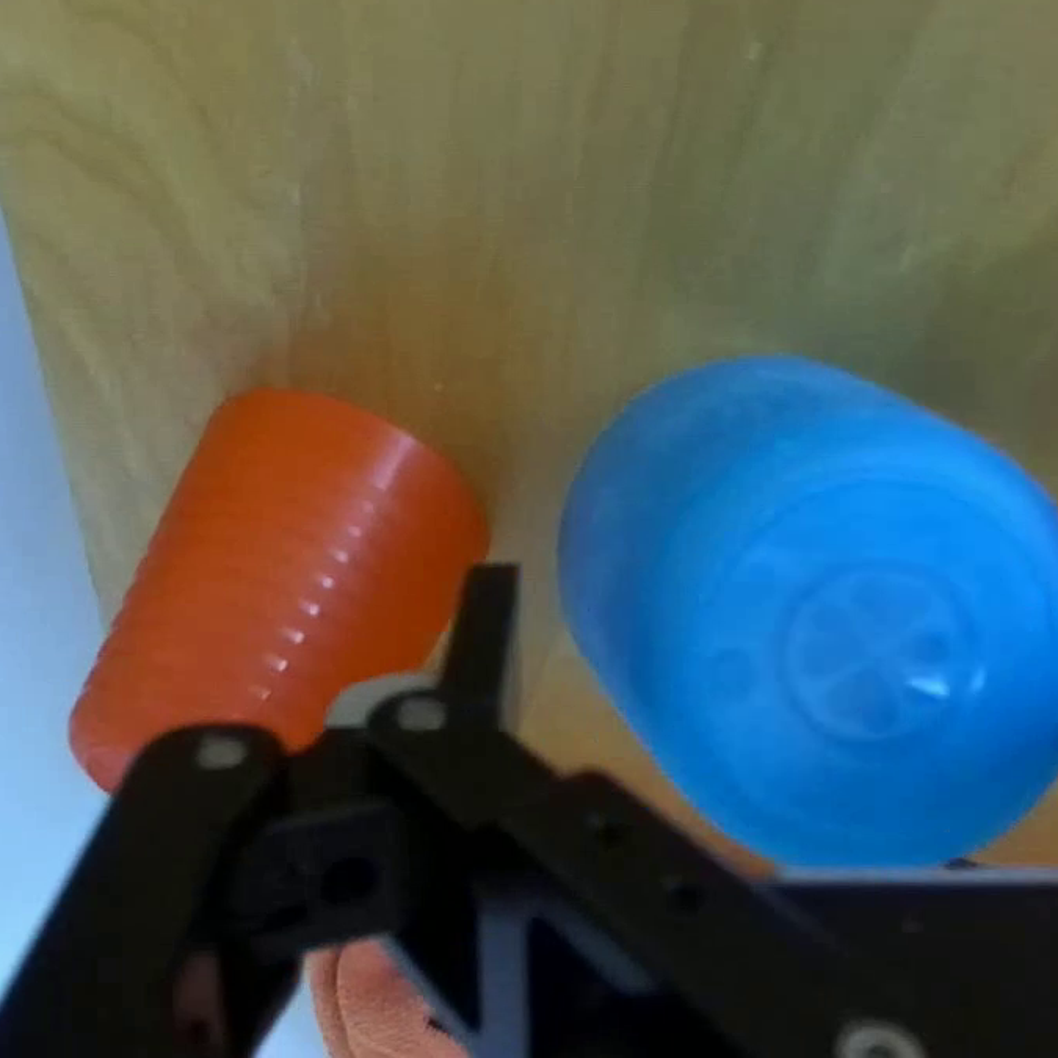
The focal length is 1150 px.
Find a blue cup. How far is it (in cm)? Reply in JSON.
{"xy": [872, 635], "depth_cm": 14.3}
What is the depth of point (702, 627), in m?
0.147
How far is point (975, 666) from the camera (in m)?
0.143
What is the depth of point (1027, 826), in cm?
32.5
